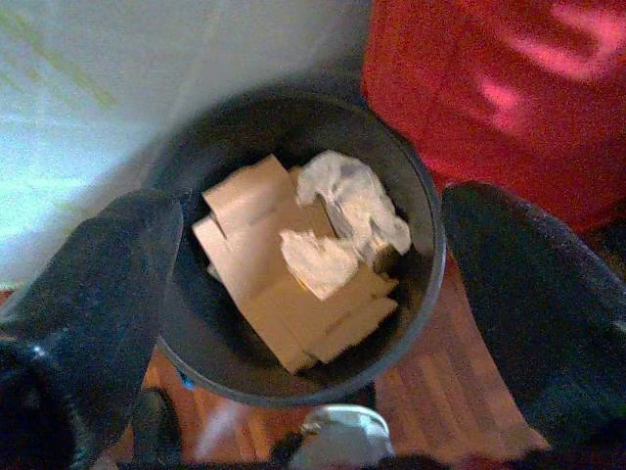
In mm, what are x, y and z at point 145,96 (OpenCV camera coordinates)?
(-148, -119, 349)

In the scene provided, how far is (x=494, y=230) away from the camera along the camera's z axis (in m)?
0.080

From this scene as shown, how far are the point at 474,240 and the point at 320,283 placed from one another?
0.428 m

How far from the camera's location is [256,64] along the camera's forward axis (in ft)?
1.195

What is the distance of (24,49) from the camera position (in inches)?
10.51

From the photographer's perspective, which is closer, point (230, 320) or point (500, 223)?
point (500, 223)

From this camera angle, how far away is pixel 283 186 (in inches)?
19.65

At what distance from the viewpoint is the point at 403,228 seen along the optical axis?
0.425 m

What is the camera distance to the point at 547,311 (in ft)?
0.213

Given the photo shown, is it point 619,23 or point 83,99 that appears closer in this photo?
point 619,23

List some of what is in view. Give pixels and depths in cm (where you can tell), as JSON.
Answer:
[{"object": "red cover", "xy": [488, 89]}, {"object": "black bin", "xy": [416, 294], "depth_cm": 37.1}]

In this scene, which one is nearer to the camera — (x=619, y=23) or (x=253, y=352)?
(x=619, y=23)

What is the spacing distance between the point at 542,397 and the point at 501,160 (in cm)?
30.0

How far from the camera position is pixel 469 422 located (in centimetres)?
55.5

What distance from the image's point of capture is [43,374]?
0.054m

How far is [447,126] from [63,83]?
298 millimetres

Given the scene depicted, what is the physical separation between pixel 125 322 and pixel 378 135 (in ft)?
1.154

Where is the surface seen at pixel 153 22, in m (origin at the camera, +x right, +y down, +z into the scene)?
(-0.115, -0.151, 0.284)
